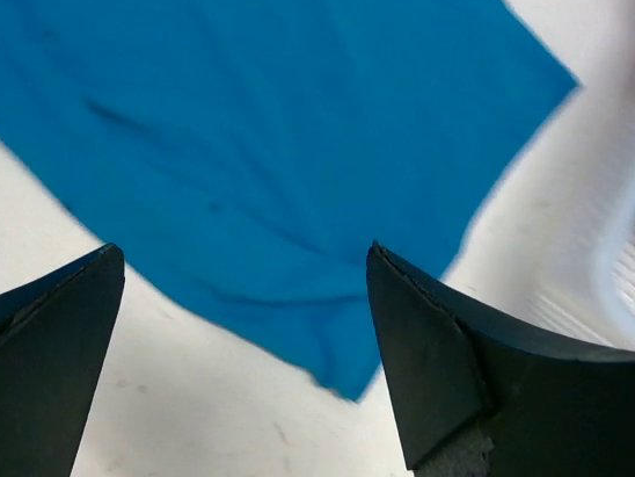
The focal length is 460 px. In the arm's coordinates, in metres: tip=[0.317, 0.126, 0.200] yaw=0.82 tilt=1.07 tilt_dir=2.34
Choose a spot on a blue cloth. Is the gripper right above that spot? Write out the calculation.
Blue cloth: at (253, 99)
Where the gripper would land: (232, 272)
Gap right in the image ≈ 0.013 m
Gap up in the image ≈ 0.131 m
Image right, in the arm's axes = (cos(yaw), sin(yaw)) = (cos(0.82), sin(0.82)) = (0.682, 0.731)
Image up, in the arm's axes = (-sin(yaw), cos(yaw)) = (-0.731, 0.682)
Move = gap right × image right + gap up × image up = 0.013 × (0.682, 0.731) + 0.131 × (-0.731, 0.682) = (-0.087, 0.099) m
New position = tip + move = (0.317, 0.126) + (-0.087, 0.099) = (0.230, 0.225) m
Length of the move = √((-0.087)² + 0.099²) = 0.132 m
Lined up (within 0.02 m)? 0.132 ≥ 0.02, so no
